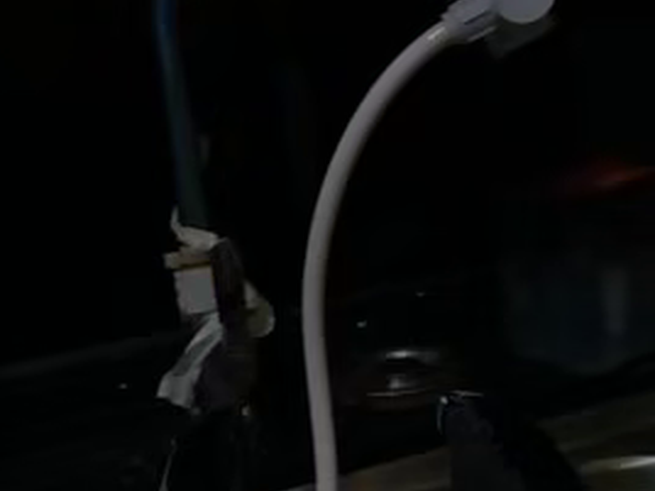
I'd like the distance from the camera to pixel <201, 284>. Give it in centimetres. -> 51.6 centimetres
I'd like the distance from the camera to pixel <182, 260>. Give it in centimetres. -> 51.9 centimetres
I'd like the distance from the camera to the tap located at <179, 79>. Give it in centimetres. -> 49.1 centimetres
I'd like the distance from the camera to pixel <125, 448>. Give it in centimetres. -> 54.8 centimetres
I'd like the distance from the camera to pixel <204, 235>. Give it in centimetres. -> 51.6 centimetres
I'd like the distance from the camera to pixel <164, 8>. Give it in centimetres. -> 47.9 centimetres
